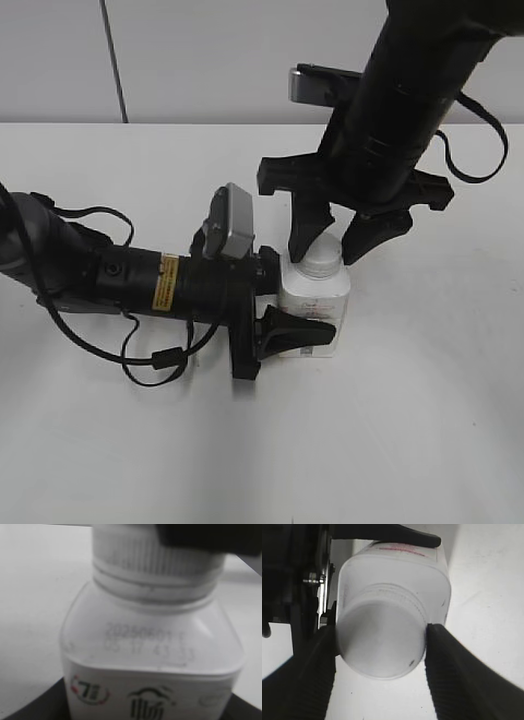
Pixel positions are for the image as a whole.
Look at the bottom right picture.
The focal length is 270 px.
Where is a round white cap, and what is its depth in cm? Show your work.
Position in the image: (380, 637)
Edges: (381, 584), (381, 679)
Apparent span = 679 - 584 = 95 px
Real span ≈ 4.2 cm
Depth = focal length * real span / apparent span = 270 * 4.2 / 95 = 11.9 cm
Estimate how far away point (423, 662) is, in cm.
25.4
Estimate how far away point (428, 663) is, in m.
0.12
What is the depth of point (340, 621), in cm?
11.7
